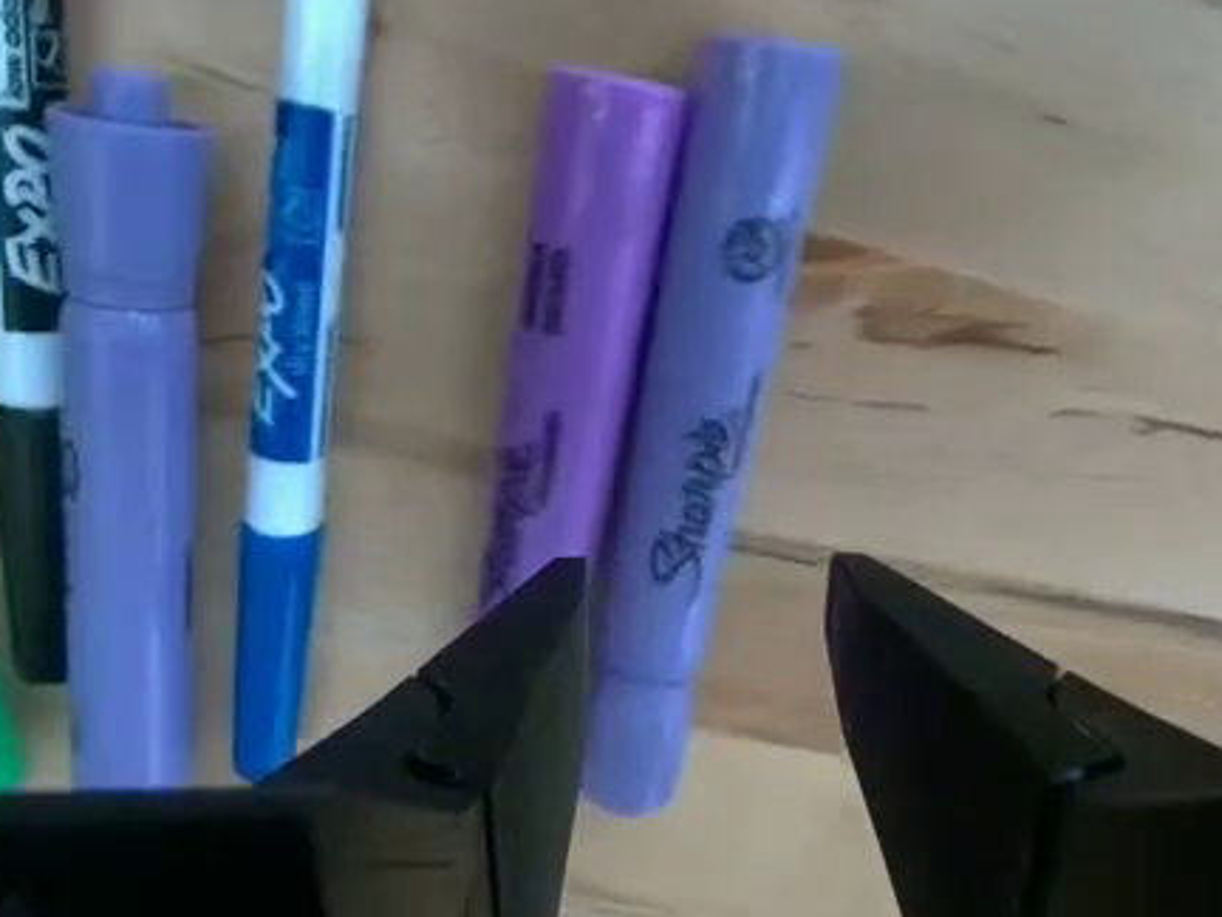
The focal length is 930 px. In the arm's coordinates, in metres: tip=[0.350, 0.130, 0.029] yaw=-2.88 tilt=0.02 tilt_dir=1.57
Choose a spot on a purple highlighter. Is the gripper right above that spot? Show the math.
Purple highlighter: pixel (694, 389)
Where the gripper would land: (698, 520)
Error right in the picture ≈ -0.001 m
Error up in the picture ≈ 0.019 m
Picture right, in the arm's axes = (cos(yaw), sin(yaw)) = (cos(-2.88), sin(-2.88)) = (-0.966, -0.259)
Picture up, in the arm's axes = (-sin(yaw), cos(yaw)) = (0.259, -0.966)
Move = error right × picture right + error up × picture up = -0.001 × (-0.966, -0.259) + 0.019 × (0.259, -0.966) = (0.006, -0.018) m
New position = tip + move = (0.350, 0.130) + (0.006, -0.018) = (0.356, 0.112) m
Length of the move = √(0.006² + (-0.018)²) = 0.019 m
Lined up (within 0.02 m)? 0.019 < 0.02, so yes
